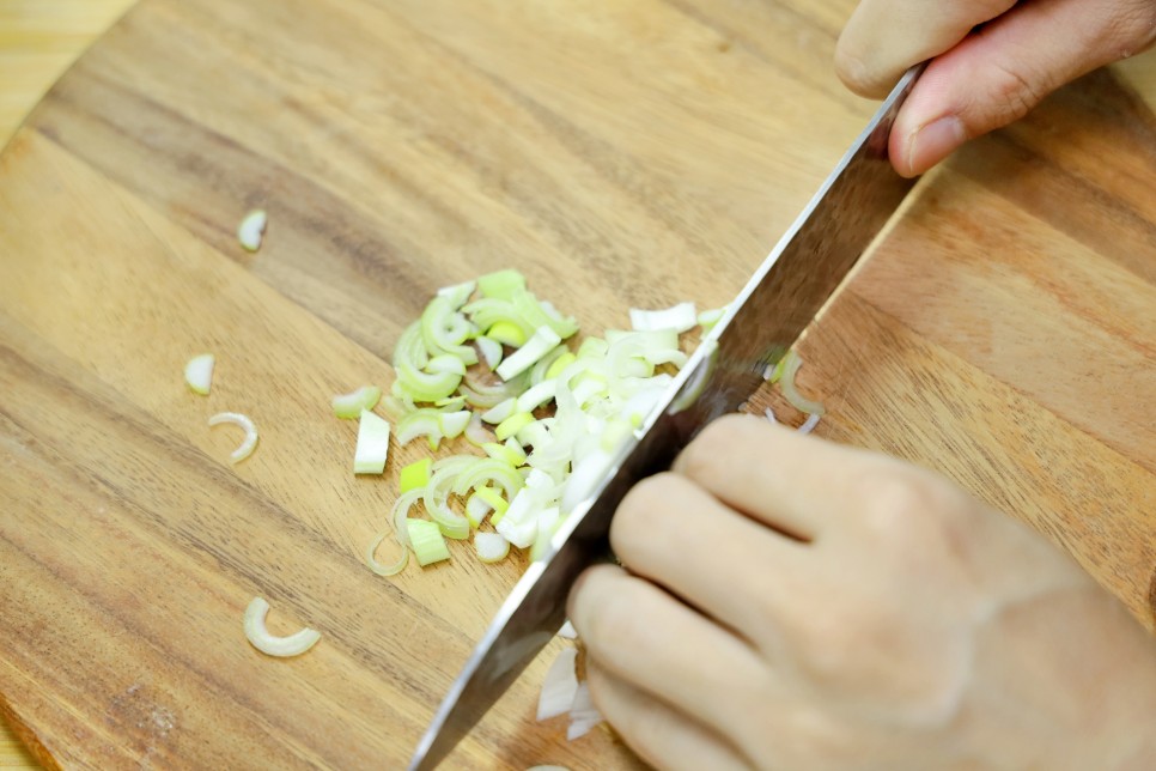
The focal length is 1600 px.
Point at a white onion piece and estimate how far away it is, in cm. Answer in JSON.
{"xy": [273, 641], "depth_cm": 36.8}
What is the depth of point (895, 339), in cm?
40.5
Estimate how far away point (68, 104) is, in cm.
43.9
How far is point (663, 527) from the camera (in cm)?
31.8
